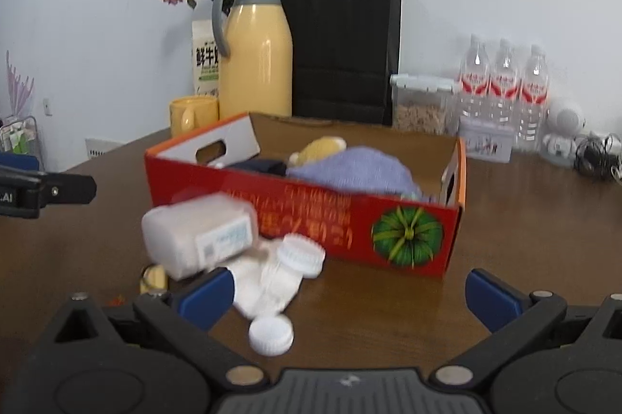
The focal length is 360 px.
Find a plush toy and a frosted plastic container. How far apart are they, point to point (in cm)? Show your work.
Plush toy: pixel (327, 144), depth: about 38.9 cm
Frosted plastic container: pixel (189, 237), depth: about 24.1 cm
Gap across the image: about 12.5 cm
Depth gap = 38.9 - 24.1 = 14.8 cm
Total distance = sqrt(gap across the image^2 + depth gap^2) = sqrt(12.5^2 + 14.8^2) = 19.4 cm
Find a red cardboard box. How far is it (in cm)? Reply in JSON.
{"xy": [381, 231], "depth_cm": 29.0}
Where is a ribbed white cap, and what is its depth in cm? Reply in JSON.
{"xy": [272, 335], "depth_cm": 21.5}
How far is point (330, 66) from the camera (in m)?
0.67
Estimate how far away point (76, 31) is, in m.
1.00
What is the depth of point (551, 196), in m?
0.48
